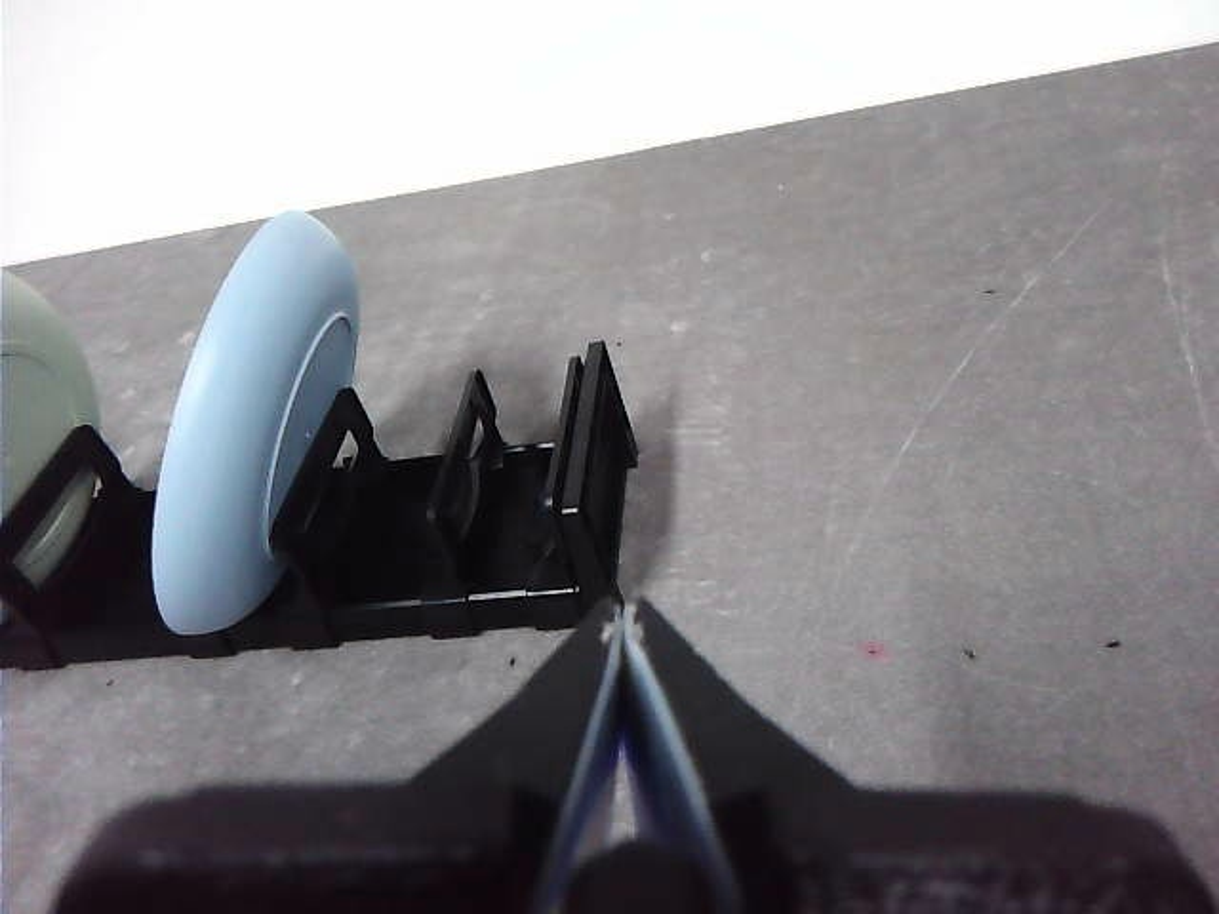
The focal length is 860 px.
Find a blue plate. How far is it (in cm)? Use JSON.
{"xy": [250, 444], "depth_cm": 32.9}
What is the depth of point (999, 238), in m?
0.545
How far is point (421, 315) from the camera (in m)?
0.639
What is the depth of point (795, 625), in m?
0.374
